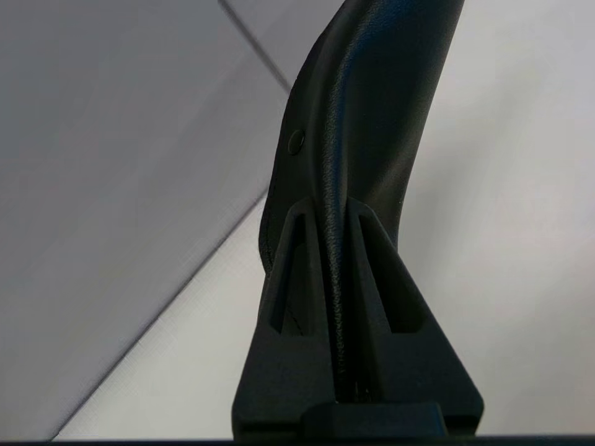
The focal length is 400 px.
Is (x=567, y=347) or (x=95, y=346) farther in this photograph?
(x=95, y=346)

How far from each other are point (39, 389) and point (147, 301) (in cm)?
10.0

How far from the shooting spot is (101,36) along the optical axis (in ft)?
0.593

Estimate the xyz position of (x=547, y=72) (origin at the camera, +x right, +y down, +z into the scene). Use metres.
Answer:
(0.185, -0.112, 0.293)

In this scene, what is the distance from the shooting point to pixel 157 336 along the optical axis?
0.359m

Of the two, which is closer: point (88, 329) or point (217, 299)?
point (88, 329)

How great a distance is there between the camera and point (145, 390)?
1.146 ft

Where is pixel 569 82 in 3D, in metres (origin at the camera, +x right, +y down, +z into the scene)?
(0.196, -0.102, 0.284)

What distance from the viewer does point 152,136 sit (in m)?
0.233

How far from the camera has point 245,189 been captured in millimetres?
326

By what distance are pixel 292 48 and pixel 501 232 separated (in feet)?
0.622

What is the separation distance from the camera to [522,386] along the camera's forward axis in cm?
24.4

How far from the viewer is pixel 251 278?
340 mm

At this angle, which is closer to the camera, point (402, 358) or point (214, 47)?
point (402, 358)

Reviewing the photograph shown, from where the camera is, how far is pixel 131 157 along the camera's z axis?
0.762 feet

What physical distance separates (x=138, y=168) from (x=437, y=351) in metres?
0.215

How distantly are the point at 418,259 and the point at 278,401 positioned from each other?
245mm
